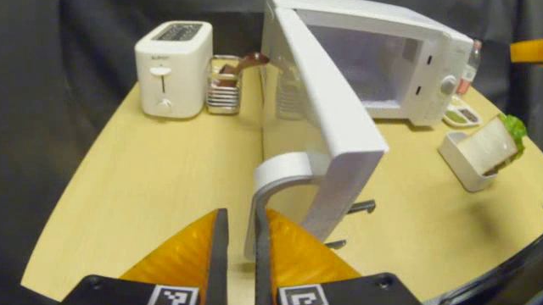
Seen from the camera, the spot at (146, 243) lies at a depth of 32.4 cm.
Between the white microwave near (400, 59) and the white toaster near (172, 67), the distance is 52.1 cm.
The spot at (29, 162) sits 56.7 cm from the camera.
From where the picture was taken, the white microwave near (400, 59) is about 57.3 cm away.
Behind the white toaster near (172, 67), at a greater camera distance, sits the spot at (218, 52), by 32.8 cm.
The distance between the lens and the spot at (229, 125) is 55.8 cm.
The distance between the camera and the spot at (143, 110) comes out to 52.5 cm.
